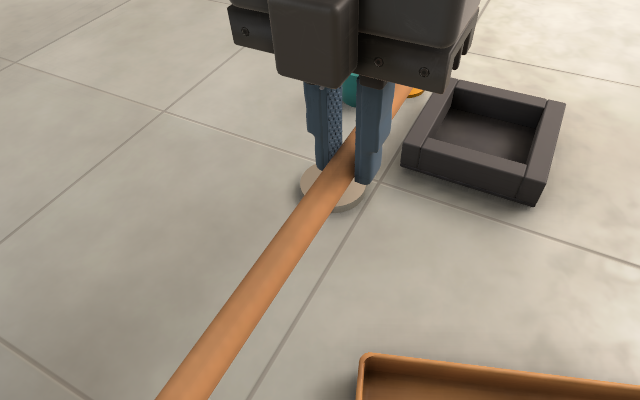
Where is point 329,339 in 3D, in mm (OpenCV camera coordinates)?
(7, 110, 341)

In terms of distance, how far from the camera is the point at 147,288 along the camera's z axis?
38.0 centimetres

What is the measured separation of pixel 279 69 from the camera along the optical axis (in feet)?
0.627

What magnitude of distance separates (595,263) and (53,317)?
18.42 inches

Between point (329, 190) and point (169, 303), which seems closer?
point (329, 190)

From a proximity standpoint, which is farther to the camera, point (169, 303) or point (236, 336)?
point (169, 303)

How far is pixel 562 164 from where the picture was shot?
1.518 feet

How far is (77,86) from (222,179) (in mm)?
307

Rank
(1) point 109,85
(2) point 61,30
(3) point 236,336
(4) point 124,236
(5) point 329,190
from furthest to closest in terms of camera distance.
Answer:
(2) point 61,30 → (1) point 109,85 → (4) point 124,236 → (5) point 329,190 → (3) point 236,336

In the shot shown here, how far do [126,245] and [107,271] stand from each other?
30mm

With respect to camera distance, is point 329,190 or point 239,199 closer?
point 329,190

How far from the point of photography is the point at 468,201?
433 mm

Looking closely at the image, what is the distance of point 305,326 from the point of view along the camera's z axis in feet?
1.146

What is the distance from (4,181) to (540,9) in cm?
80.4

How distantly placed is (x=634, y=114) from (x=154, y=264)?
22.19 inches

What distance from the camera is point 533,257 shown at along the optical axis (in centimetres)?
38.5

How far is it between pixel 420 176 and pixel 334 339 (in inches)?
8.01

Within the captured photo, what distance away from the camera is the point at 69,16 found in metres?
0.767

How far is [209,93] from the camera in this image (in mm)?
583

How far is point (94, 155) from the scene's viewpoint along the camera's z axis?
1.657ft

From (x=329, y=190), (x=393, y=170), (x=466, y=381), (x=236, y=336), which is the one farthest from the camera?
(x=393, y=170)

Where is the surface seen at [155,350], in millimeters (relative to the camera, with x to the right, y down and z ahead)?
(-130, 119, 341)

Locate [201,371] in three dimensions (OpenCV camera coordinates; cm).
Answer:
(-5.0, 7.2, 18.2)
